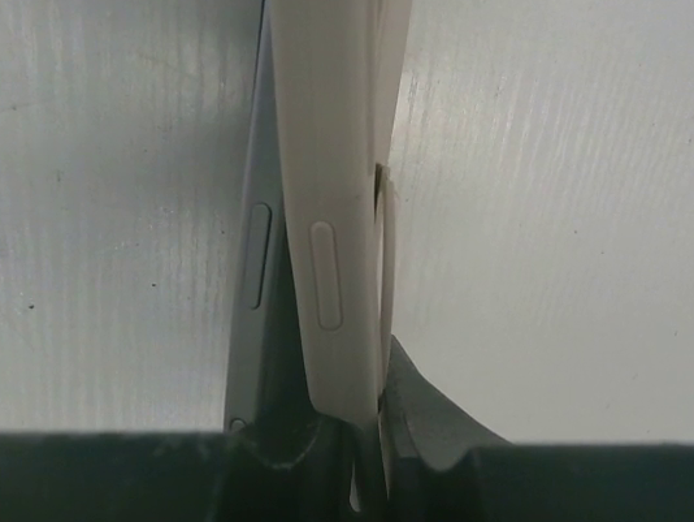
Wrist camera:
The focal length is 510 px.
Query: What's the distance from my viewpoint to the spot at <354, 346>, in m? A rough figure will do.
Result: 0.07m
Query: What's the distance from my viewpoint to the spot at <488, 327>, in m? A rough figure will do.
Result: 0.17m
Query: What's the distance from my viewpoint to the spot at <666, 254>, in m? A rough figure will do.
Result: 0.17m
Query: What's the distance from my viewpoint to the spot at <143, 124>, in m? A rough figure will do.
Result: 0.13m
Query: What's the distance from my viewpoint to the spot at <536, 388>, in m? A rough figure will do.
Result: 0.18m
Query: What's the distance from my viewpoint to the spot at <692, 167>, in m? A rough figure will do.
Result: 0.15m
